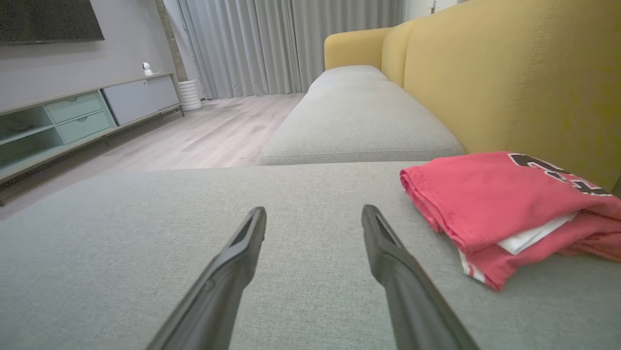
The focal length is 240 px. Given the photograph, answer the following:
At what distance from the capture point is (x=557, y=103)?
43.9cm

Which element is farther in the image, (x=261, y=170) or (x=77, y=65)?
(x=77, y=65)

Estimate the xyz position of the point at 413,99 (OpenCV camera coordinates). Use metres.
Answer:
(0.409, -0.376, 0.946)

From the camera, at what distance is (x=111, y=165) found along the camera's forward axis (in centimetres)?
171.0

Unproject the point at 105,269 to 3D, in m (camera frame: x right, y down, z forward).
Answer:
(-0.235, 0.086, 0.265)

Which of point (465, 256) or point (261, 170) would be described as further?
point (261, 170)

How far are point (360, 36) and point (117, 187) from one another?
8.708 feet

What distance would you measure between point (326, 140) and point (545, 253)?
1.667ft

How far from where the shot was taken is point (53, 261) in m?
0.288

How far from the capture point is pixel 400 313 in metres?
0.068

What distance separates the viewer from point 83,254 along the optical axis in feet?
0.955

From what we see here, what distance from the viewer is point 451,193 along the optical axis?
0.837 ft

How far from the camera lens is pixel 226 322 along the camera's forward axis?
69mm

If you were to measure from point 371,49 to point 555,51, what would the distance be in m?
2.355

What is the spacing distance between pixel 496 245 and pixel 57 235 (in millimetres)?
554

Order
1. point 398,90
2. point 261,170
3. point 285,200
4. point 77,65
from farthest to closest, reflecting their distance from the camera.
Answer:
point 77,65
point 398,90
point 261,170
point 285,200

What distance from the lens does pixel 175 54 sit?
2.996 m

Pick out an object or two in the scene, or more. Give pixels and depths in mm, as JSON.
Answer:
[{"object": "low cabinet", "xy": [77, 117], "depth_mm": 1721}, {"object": "folded red garment", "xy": [504, 204], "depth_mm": 220}]
